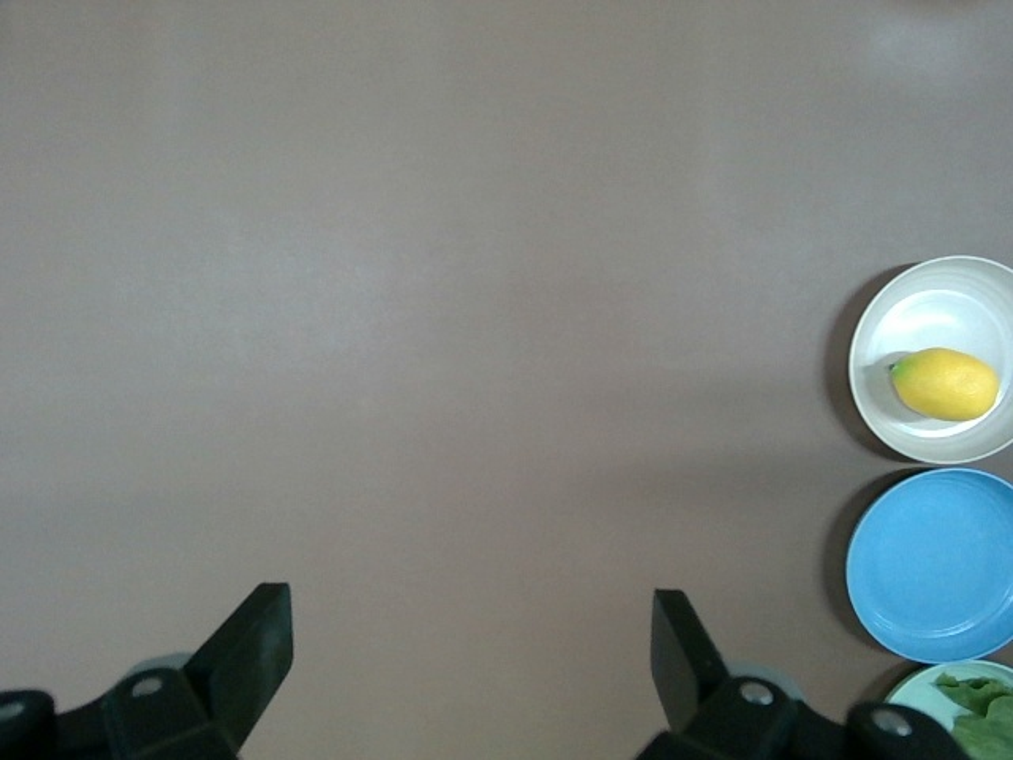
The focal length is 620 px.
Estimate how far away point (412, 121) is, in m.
0.580
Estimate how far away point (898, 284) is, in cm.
57.1
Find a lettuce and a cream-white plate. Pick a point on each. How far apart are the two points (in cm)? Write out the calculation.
Lettuce: at (985, 706), depth: about 58.2 cm
Cream-white plate: at (895, 326), depth: about 58.1 cm
Offset across the image: about 37.2 cm
Depth offset = 58.2 - 58.1 = 0.1 cm
Distance = sqrt(offset across the image^2 + depth offset^2) = sqrt(37.2^2 + 0.1^2) = 37.2 cm
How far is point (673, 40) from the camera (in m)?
0.573
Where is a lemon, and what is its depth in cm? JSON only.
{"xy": [945, 383], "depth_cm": 52.7}
